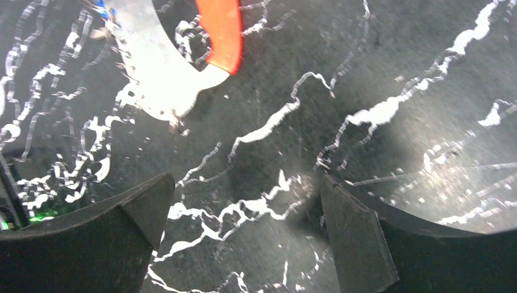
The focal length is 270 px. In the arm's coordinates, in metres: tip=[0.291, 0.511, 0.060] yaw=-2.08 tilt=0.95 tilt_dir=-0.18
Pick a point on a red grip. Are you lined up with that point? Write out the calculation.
Red grip: pixel (221, 57)
Where the gripper would land if it went straight down: (266, 175)
Error right in the picture ≈ -0.031 m
Error up in the picture ≈ 0.081 m
Picture right, in the arm's axes = (cos(yaw), sin(yaw)) = (cos(-2.08), sin(-2.08)) = (-0.487, -0.873)
Picture up, in the arm's axes = (-sin(yaw), cos(yaw)) = (0.873, -0.487)
Move = error right × picture right + error up × picture up = -0.031 × (-0.487, -0.873) + 0.081 × (0.873, -0.487) = (0.086, -0.012) m
Goal = tip + move = (0.291, 0.511) + (0.086, -0.012) = (0.377, 0.499) m
Distance to move = √(0.086² + (-0.012)²) = 0.087 m
Lined up (within 0.02 m)? 0.087 ≥ 0.02, so no
